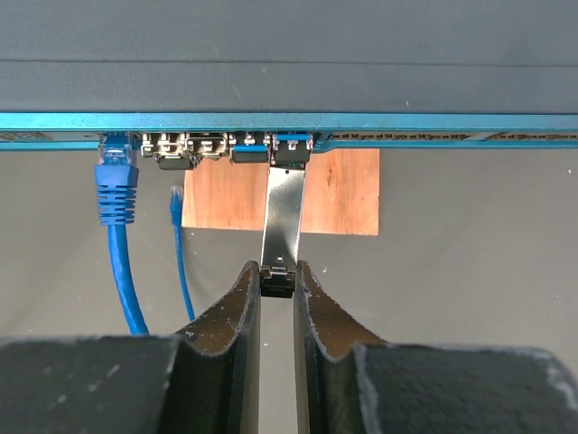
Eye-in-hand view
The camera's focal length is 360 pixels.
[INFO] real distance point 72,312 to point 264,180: 9.9 inches.
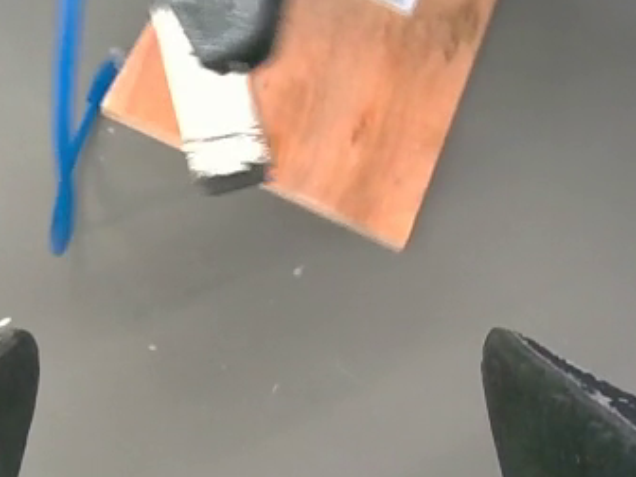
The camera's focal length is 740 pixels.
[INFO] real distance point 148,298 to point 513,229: 10.2 inches.
